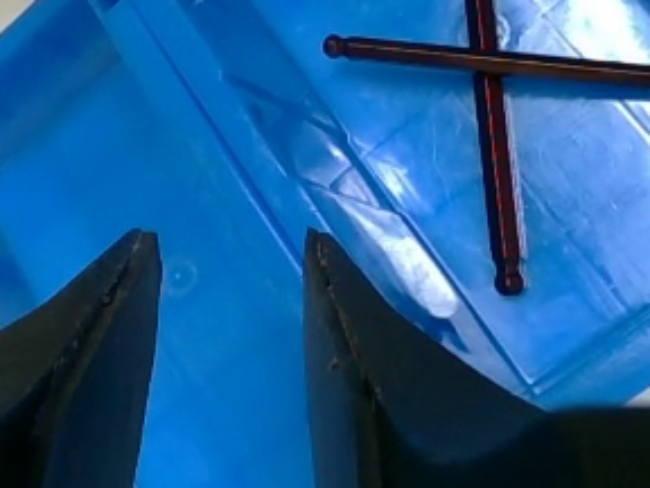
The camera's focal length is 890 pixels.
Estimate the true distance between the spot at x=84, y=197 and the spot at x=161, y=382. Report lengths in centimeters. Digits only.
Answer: 8.7
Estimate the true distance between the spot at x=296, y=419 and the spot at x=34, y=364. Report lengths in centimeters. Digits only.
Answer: 25.8
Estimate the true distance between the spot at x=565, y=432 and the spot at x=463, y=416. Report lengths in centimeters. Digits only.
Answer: 4.2
